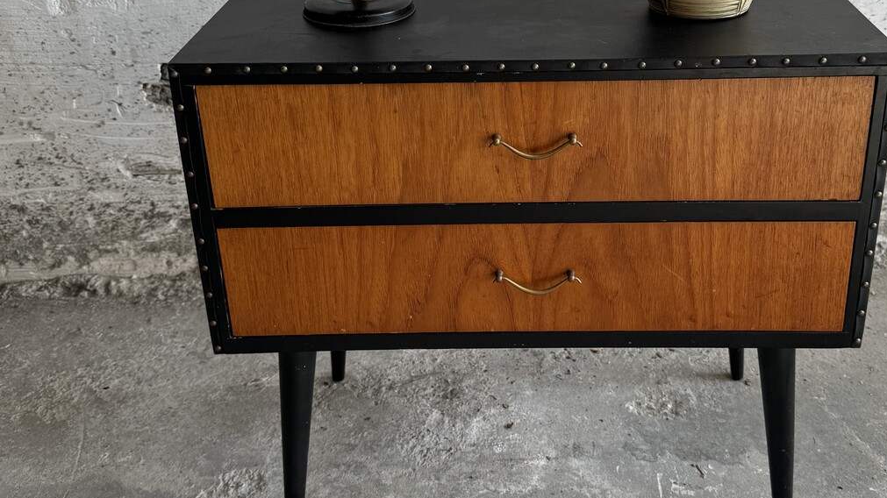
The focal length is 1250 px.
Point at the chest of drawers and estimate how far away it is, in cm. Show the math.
Pixel: (533, 178)
Endpoints: (191, 183), (882, 172)
Span in pixels = √((882 − 191)² + (183 − 172)²) = 691 px
Actual span ≈ 76.0 cm
Depth = focal length × actual span ÷ span in pixels = 1250 × 76.0 ÷ 691 = 137.5 cm
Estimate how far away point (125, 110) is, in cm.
201.8
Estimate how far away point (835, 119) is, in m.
1.340
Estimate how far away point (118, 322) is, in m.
2.030
